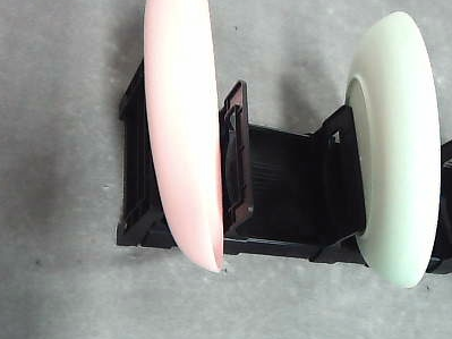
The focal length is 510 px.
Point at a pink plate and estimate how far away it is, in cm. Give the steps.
Location: (181, 93)
Opposite edges: (149, 123), (218, 120)
Apparent size = sqrt((218 - 149)^2 + (123 - 120)^2) = 69 px
Actual size ≈ 3.4 cm
Distance from the camera = focal length * actual size / apparent size = 510 * 3.4 / 69 = 25.1 cm
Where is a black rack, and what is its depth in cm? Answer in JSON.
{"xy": [292, 186], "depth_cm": 45.3}
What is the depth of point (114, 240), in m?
0.38
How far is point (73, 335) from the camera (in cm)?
34.9
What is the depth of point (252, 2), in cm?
51.0
